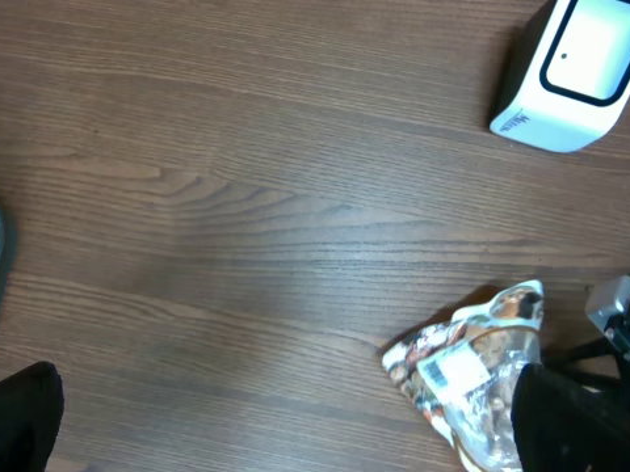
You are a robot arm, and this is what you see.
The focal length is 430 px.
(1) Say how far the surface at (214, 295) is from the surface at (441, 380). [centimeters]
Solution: 21.9
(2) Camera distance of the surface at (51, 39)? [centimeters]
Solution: 39.7
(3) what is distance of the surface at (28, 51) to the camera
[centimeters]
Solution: 39.4
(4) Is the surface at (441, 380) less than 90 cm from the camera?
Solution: Yes.
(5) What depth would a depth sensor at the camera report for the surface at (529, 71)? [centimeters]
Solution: 37.4
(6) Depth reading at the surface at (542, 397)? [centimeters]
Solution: 8.5
